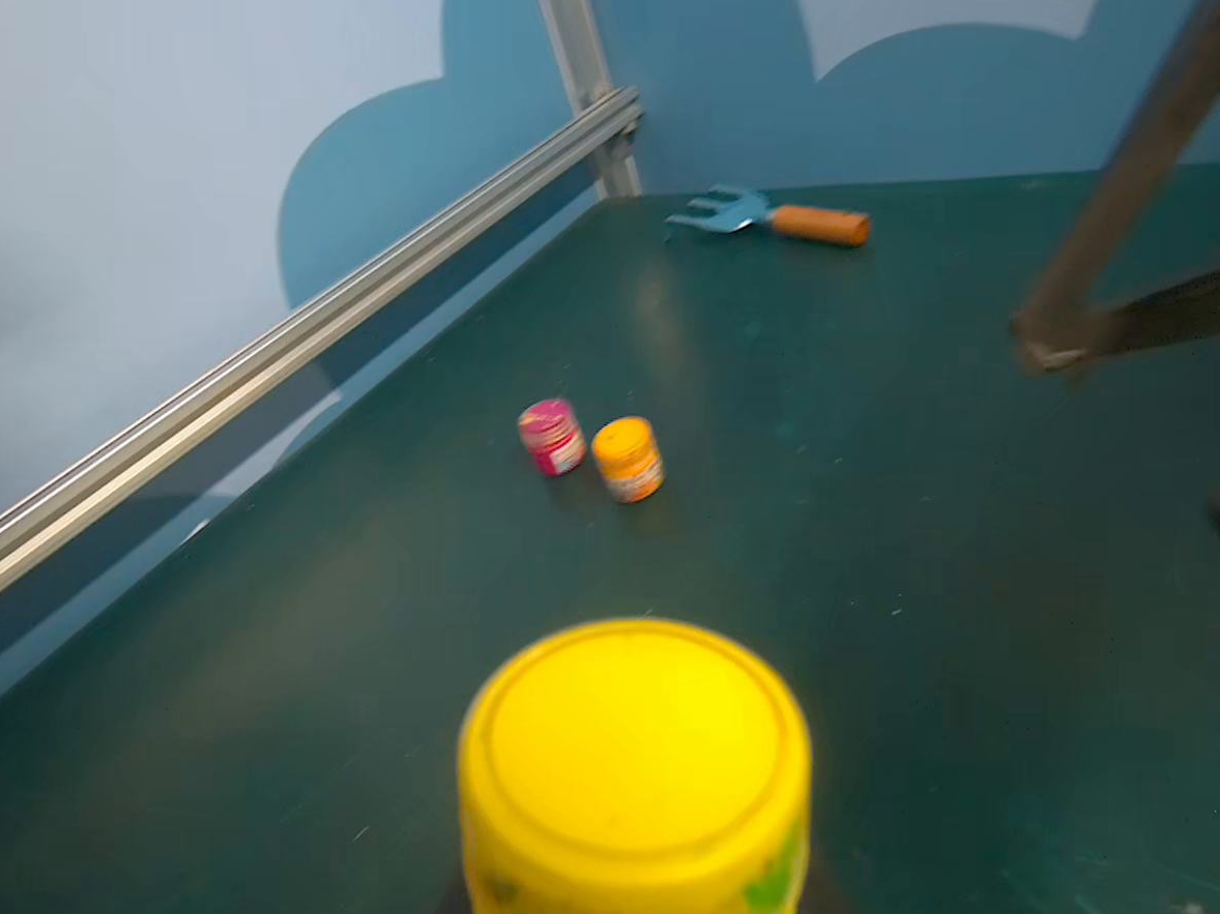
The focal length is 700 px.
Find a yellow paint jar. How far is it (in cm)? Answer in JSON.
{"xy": [634, 740], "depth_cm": 6.6}
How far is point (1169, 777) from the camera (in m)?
0.221
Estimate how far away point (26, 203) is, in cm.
41.5
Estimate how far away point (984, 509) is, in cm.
31.7
